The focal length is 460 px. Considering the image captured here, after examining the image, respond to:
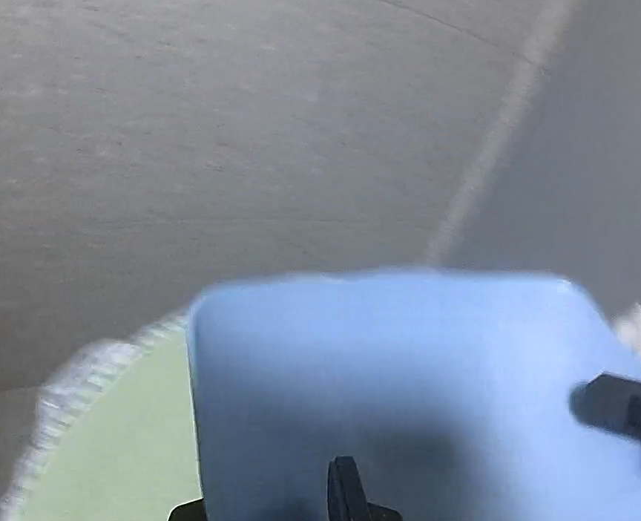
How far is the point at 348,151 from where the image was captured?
85.1cm

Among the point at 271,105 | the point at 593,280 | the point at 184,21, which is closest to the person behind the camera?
the point at 184,21

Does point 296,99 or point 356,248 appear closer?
point 296,99

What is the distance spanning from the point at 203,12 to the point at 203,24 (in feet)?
0.06

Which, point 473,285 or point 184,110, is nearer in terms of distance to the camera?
point 473,285

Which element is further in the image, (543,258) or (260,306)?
(543,258)

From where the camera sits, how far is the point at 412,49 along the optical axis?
0.74 meters

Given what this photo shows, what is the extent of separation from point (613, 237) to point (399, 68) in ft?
1.95

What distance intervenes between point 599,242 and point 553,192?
167 mm

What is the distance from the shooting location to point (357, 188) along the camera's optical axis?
0.93 metres

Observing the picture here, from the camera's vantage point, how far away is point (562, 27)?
830 millimetres

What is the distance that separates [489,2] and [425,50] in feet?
0.56

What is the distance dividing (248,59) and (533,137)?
0.74 metres

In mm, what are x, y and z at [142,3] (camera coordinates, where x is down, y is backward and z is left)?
(-350, -506, 220)

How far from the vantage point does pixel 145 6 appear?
0.51 m

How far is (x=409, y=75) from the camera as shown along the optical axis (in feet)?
2.57

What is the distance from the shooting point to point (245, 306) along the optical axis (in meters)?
0.16

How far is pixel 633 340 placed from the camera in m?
0.84

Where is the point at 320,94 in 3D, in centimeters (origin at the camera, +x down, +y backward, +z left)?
(-27.9, -73.7, -0.3)

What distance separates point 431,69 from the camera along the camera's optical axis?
0.79 meters

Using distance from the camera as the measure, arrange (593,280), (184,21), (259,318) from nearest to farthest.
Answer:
(259,318)
(184,21)
(593,280)

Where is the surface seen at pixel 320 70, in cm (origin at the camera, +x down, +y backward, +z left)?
(-31.1, -70.3, -0.4)

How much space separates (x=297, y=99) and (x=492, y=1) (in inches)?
16.89
